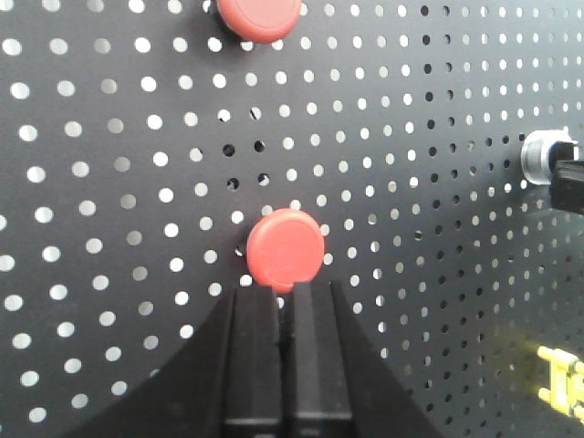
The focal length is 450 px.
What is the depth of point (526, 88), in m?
0.298
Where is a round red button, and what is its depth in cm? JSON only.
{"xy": [285, 248], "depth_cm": 20.9}
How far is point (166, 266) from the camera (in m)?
0.203
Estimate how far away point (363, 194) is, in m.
0.249
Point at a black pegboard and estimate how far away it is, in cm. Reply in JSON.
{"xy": [119, 165], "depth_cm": 19.0}
